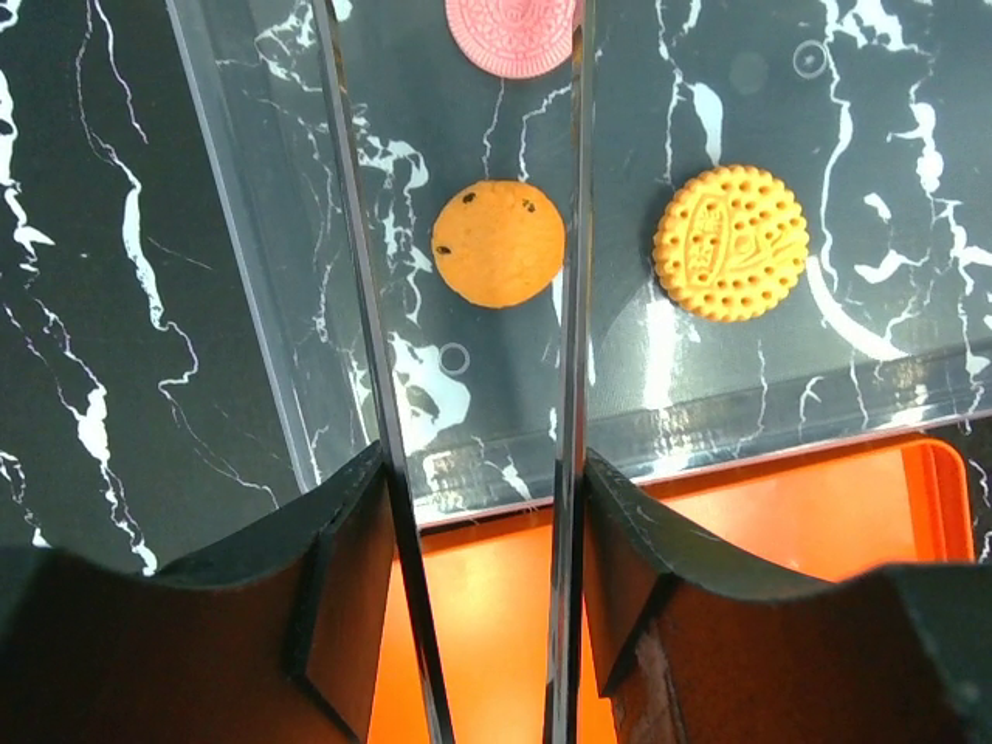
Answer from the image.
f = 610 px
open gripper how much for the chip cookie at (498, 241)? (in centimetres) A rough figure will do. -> 4 centimetres.
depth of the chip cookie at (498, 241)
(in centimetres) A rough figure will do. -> 20 centimetres.
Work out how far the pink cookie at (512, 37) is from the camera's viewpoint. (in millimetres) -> 186 millimetres.
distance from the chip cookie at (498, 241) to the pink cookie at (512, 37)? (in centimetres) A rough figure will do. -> 6 centimetres.
